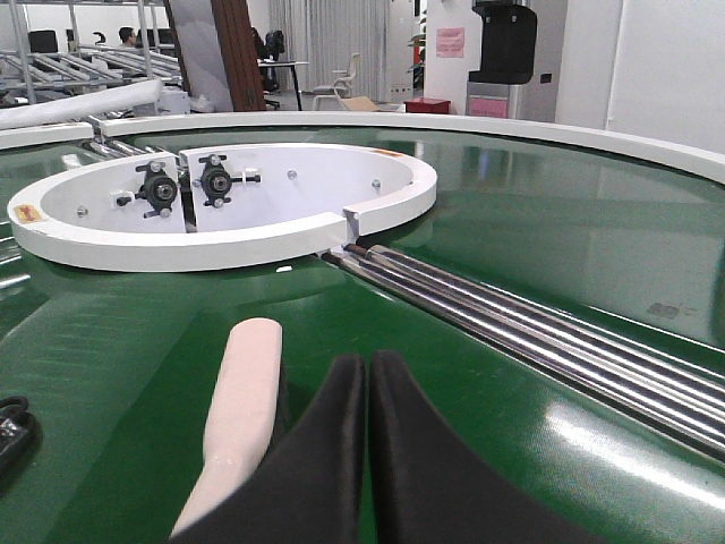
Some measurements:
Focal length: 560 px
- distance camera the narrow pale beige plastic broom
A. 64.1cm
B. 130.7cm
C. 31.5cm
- C
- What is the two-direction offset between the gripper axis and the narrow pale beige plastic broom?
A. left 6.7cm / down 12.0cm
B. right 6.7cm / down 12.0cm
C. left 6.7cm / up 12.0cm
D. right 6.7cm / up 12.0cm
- A
